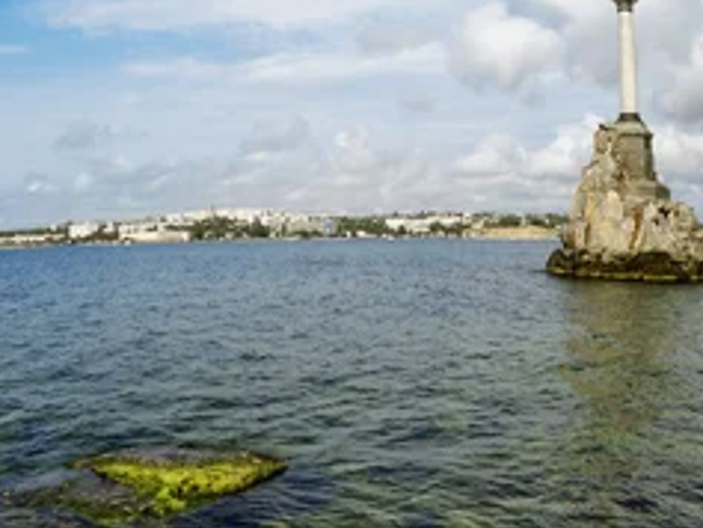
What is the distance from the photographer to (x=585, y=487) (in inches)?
730

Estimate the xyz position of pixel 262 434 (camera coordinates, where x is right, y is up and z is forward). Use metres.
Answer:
(-2.62, -5.04, 23.76)

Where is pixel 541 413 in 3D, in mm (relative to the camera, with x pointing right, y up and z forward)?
(5991, -4845, 26151)

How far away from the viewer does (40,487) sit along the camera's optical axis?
18783mm

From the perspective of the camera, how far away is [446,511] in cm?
1701

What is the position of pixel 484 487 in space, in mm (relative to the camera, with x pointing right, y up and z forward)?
(3026, -5173, 18652)

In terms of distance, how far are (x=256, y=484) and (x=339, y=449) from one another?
3833 mm

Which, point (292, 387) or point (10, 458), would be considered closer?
point (10, 458)

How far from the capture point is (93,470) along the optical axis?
19.9m

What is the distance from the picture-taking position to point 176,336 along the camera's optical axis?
48002 mm

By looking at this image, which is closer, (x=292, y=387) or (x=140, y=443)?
(x=140, y=443)

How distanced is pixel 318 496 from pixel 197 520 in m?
2.85

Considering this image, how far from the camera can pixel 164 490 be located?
18071mm

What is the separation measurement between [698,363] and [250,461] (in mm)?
23361

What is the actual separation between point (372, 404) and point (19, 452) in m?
11.2

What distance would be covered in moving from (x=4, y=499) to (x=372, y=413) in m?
11.8

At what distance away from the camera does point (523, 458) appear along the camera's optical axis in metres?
21.1

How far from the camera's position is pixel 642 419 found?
2526cm

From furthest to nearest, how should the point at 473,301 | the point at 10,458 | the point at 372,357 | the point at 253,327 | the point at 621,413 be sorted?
the point at 473,301 → the point at 253,327 → the point at 372,357 → the point at 621,413 → the point at 10,458

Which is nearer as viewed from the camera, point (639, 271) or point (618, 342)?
point (618, 342)

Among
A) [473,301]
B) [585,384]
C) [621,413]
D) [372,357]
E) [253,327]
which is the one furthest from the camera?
[473,301]

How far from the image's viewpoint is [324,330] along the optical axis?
49.9 m

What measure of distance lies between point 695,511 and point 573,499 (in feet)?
7.96
